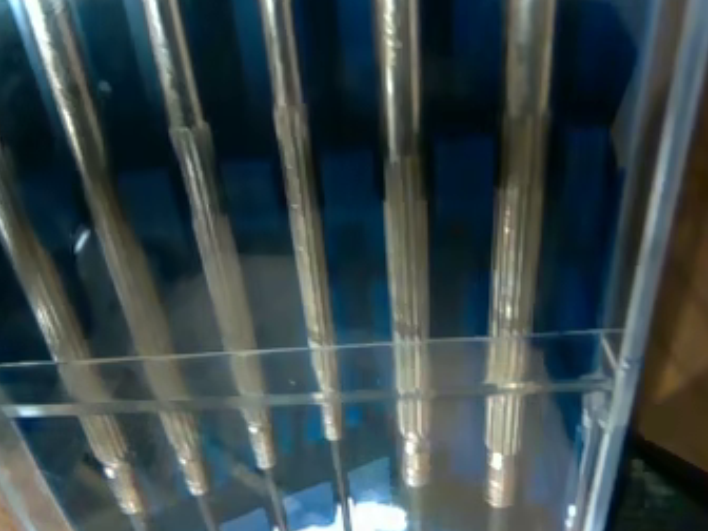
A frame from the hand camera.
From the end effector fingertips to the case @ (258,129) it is 54 mm.
